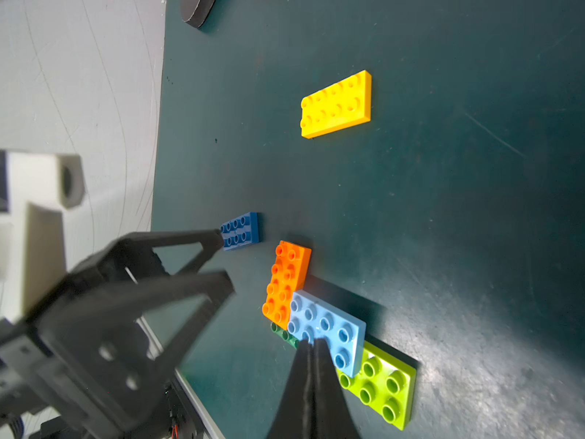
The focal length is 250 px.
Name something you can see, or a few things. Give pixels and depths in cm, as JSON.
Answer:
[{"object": "lego", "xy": [325, 323], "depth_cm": 17.6}]

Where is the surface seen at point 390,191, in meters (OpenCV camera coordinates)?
(0.068, -0.018, 0.166)

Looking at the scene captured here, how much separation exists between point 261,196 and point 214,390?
24.3cm

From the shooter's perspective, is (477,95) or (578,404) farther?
(477,95)

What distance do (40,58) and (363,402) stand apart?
2.413 feet

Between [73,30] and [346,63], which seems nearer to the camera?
[346,63]

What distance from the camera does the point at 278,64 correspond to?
0.27 meters

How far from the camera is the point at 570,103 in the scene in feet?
0.35

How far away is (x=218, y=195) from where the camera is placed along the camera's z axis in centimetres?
34.7

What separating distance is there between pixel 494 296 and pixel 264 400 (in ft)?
0.73

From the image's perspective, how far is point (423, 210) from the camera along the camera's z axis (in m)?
0.15

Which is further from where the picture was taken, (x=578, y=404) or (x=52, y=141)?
(x=52, y=141)

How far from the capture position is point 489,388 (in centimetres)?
12.3

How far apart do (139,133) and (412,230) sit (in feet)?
2.16

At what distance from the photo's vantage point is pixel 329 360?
82 millimetres

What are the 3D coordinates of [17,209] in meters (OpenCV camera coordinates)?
(-0.145, -0.005, 0.136)

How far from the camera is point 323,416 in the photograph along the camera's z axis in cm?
6.2

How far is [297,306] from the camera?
7.59 inches
